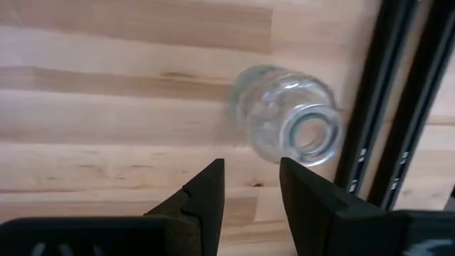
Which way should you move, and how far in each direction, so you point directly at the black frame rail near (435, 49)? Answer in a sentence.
Aligning the claw with the black frame rail near (435, 49) in the end effector's frame takes 18.4 centimeters right and 4.9 centimeters up.

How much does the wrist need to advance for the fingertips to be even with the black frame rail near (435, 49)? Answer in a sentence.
The axial distance from the jaws to the black frame rail near (435, 49) is 13.7 centimeters.

